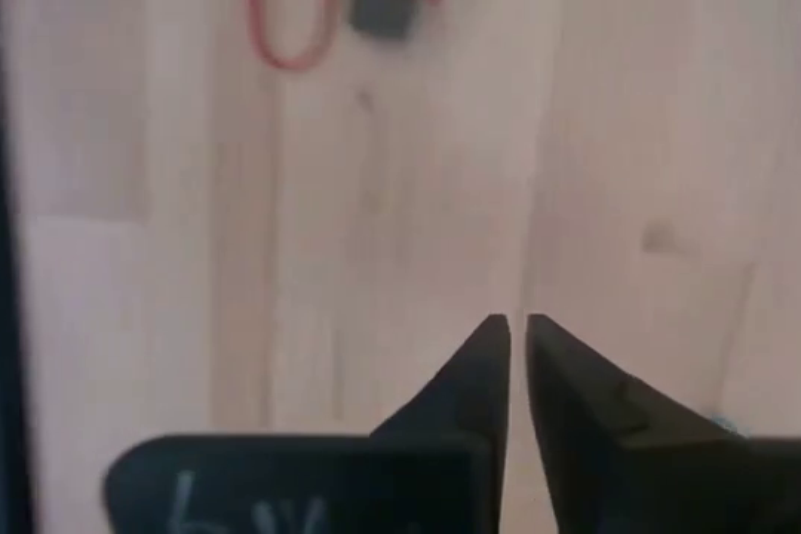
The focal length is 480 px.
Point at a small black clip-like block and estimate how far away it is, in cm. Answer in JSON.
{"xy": [390, 27], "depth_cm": 16.6}
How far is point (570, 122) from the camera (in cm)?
17.7
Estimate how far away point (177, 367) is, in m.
0.187
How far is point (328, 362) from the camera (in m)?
0.191
